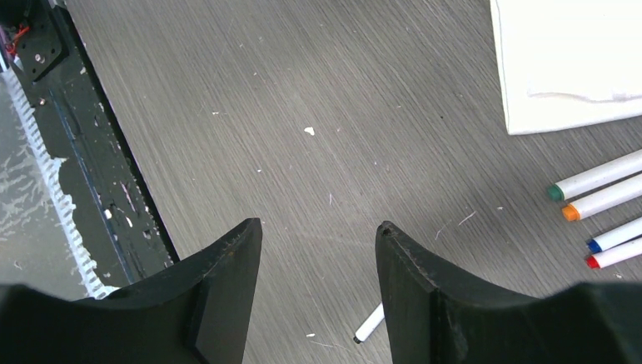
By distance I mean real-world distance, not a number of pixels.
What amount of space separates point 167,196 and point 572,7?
0.384 metres

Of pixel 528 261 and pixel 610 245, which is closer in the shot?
pixel 610 245

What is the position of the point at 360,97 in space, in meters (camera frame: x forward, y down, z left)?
(0.313, -0.073, -0.034)

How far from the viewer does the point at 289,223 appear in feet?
1.093

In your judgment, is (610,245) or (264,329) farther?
(264,329)

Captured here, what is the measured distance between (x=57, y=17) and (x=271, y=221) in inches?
15.44

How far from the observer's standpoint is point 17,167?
0.468 metres

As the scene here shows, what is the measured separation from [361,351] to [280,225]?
131 millimetres

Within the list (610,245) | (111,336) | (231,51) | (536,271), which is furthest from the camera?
(231,51)

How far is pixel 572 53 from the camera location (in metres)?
0.234

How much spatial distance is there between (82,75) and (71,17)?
0.282 feet

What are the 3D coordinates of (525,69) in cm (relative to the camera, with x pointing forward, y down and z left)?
(25.5, -8.0, -14.6)

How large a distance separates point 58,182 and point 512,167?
1.631ft

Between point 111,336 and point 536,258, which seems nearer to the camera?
point 111,336

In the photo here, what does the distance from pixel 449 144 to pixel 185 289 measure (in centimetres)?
25.2

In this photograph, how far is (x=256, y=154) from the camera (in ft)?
1.141

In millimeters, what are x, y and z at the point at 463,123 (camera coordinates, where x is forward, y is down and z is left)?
(283, -46, -112)

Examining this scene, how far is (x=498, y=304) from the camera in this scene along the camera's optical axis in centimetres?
6.4

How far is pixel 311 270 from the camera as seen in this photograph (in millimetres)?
324

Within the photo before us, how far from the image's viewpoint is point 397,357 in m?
0.109

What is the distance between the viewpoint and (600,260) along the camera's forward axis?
0.240m

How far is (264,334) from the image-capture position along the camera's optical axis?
0.339 metres

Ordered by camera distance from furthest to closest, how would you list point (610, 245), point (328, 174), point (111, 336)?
point (328, 174)
point (610, 245)
point (111, 336)
